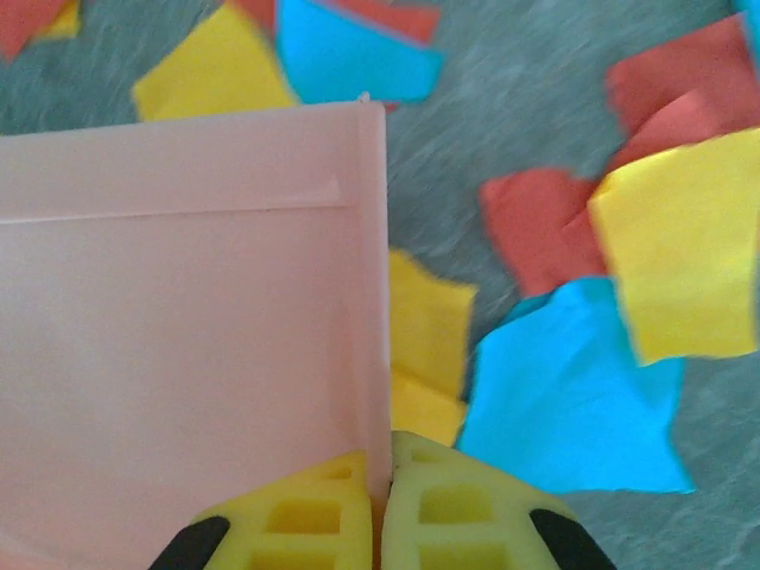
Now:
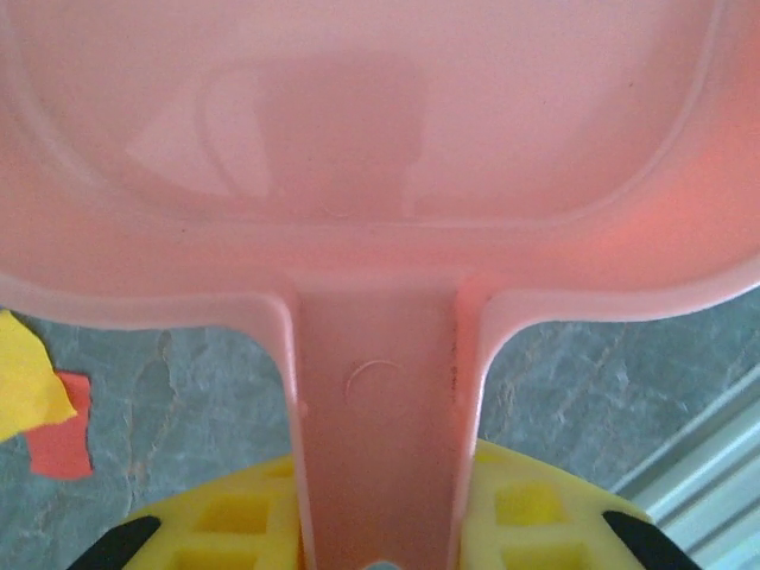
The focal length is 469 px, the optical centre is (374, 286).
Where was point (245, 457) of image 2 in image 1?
out of view
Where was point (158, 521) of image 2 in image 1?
on the gripper
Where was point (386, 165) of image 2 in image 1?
out of view
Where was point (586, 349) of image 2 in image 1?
out of view
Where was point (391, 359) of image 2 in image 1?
out of view
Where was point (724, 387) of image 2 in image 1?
out of view
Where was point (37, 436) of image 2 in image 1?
out of view
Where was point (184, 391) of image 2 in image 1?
out of view
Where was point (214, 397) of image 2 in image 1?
out of view
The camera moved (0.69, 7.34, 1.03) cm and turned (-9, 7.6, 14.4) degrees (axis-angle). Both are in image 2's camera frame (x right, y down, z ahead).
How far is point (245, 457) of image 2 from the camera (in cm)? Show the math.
Same point in image 1: out of view, so can't triangulate
Depth by eye ≈ 20.5 cm
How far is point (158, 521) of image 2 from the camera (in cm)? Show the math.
Same point in image 1: it moves with the camera, so can't triangulate
Depth by eye ≈ 6.1 cm
